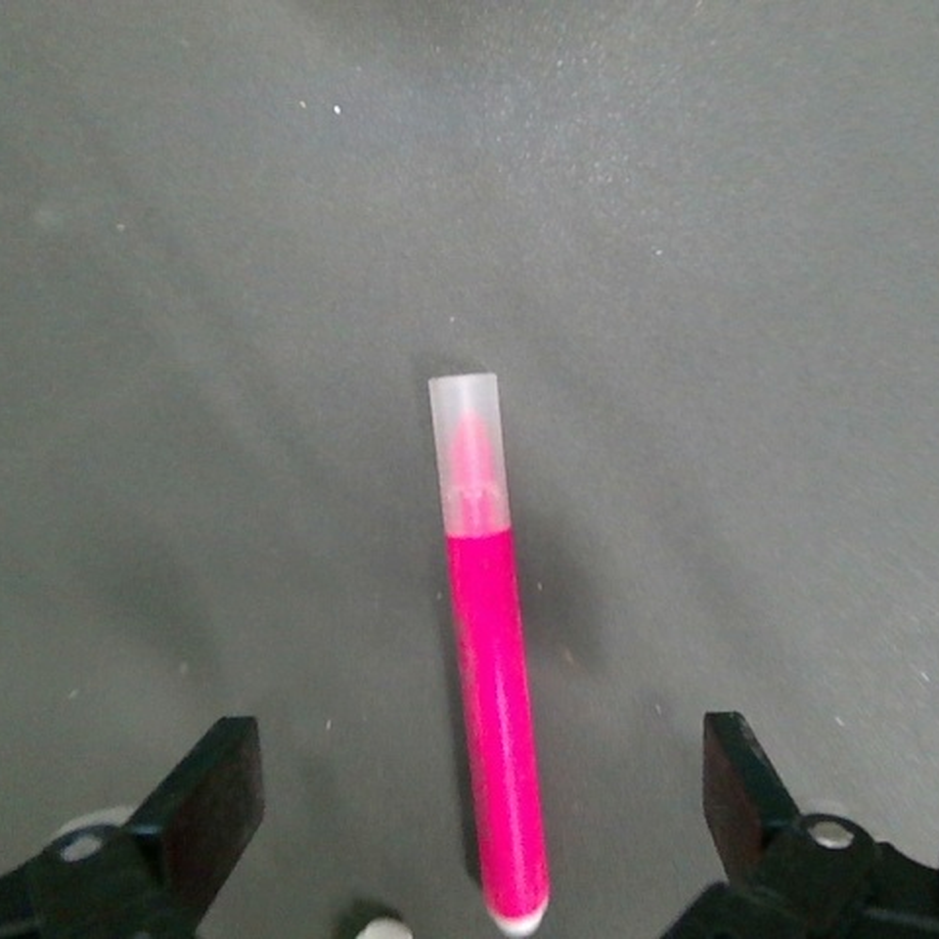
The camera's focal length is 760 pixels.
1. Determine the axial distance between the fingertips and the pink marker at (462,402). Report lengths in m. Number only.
0.010
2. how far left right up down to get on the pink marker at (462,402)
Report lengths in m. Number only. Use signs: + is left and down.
(0.005, -0.078)
